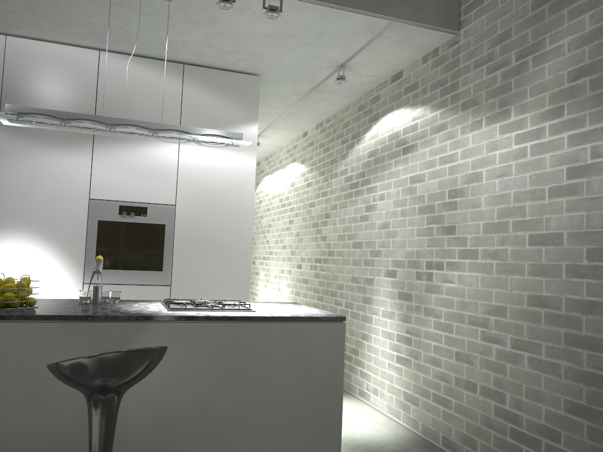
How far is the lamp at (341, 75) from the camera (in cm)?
456.7
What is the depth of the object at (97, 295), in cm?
308.7
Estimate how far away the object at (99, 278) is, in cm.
310.7
